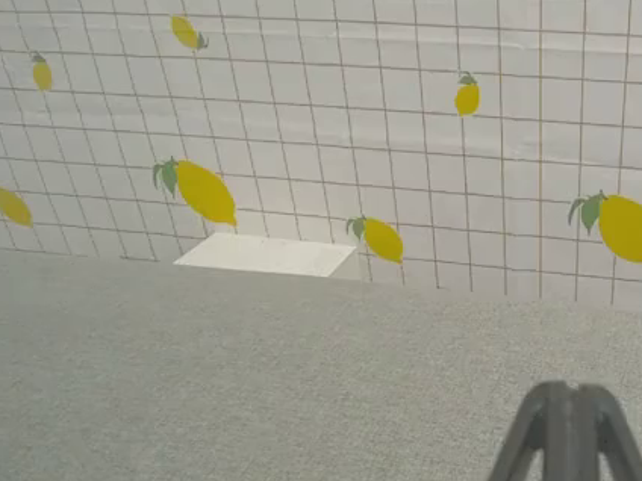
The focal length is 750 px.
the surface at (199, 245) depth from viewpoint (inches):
44.6
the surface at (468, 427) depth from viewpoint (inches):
12.8
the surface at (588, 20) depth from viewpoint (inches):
31.9
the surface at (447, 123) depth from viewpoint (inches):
36.9
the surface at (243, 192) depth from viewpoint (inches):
44.2
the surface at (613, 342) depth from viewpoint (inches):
14.8
